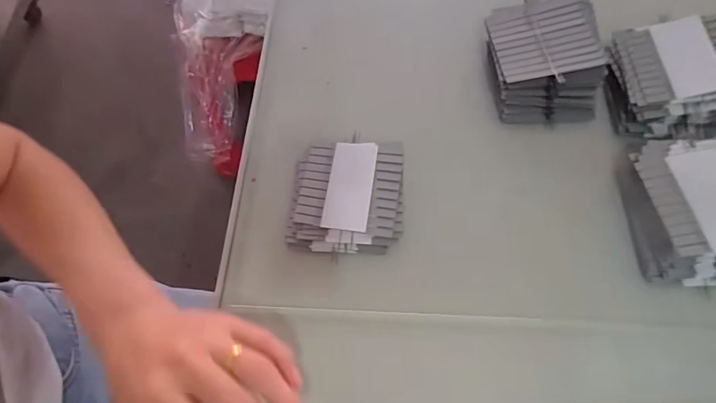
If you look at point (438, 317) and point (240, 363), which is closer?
point (240, 363)

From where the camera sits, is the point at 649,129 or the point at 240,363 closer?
the point at 240,363

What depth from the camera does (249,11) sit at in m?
0.775

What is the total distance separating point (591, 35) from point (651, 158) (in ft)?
0.377

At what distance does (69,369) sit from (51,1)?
1625 mm

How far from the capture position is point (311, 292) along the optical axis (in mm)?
337

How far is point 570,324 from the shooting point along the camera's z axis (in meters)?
0.326

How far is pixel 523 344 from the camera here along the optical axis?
322mm

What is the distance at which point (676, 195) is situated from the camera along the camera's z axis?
333 mm

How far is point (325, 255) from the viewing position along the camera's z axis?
1.131 ft

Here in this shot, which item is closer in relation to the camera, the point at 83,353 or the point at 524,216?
the point at 524,216

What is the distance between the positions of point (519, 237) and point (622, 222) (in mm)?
84

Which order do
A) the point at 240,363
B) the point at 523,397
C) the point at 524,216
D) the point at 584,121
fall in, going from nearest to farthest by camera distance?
the point at 240,363 → the point at 523,397 → the point at 524,216 → the point at 584,121

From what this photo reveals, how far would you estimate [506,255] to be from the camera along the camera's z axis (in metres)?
0.341

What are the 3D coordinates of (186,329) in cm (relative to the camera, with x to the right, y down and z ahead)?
(-10.3, 7.7, 26.6)

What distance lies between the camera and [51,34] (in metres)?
1.526

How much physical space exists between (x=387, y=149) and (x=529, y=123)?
13.0 centimetres

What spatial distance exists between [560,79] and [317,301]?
263 mm

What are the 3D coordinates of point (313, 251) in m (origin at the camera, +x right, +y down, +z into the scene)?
(-0.035, 0.039, 0.345)

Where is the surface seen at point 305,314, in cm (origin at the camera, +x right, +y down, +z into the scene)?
(-3.9, 8.4, 33.1)

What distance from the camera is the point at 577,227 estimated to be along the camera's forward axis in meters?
0.353

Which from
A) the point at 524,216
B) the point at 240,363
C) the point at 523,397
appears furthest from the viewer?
the point at 524,216

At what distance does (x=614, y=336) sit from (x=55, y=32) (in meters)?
1.859
